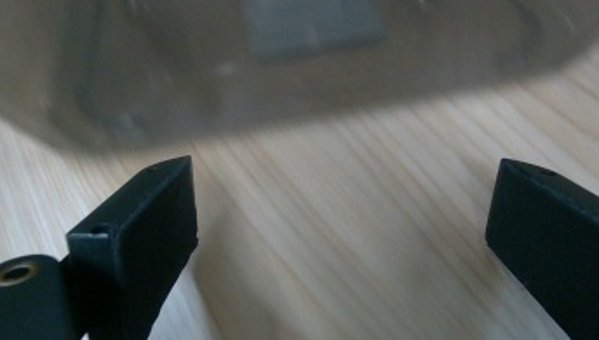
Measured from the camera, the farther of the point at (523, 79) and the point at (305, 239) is the point at (523, 79).
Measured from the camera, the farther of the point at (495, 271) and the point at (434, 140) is the point at (434, 140).
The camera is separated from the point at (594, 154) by 11.5 cm.
